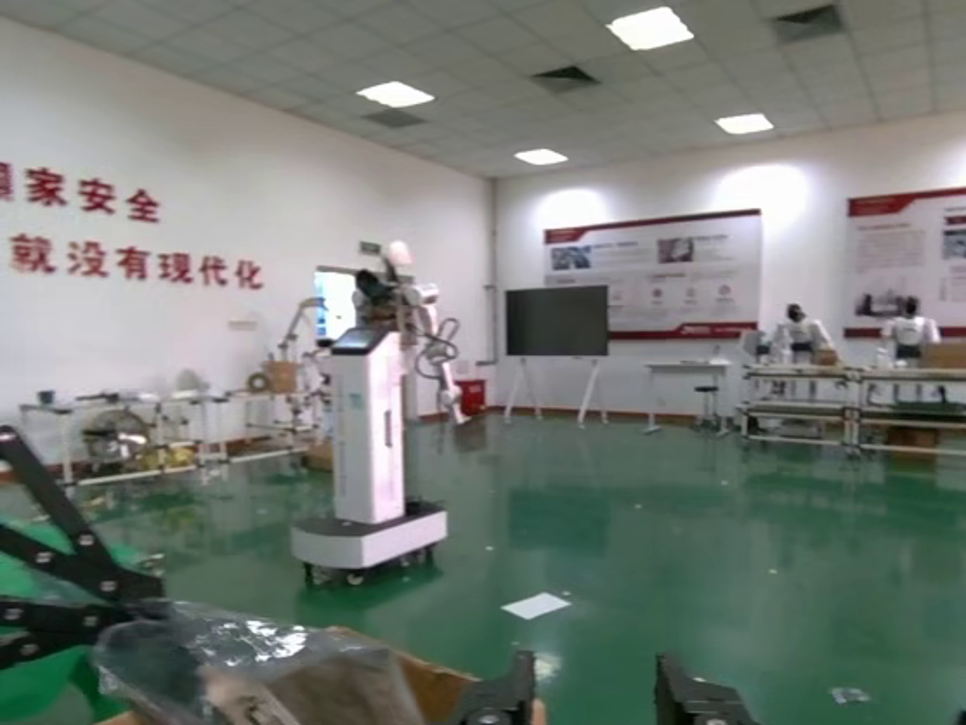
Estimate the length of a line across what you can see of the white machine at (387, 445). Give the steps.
Actual size ≈ 143.2 cm
Edges: (359, 581), (422, 285)
Size in the image = sqrt((422 - 359)^2 + (581 - 285)^2) = 303 px
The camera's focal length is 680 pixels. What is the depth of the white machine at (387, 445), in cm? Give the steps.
Distance = focal length * actual size / size in the image = 680 * 143.2 / 303 = 321.4 cm
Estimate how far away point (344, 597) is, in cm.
300.4
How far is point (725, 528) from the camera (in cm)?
392.3
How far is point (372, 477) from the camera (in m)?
3.17
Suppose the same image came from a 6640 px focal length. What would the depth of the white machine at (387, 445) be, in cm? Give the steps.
Distance = focal length * actual size / size in the image = 6640 * 143.2 / 303 = 3138.1 cm
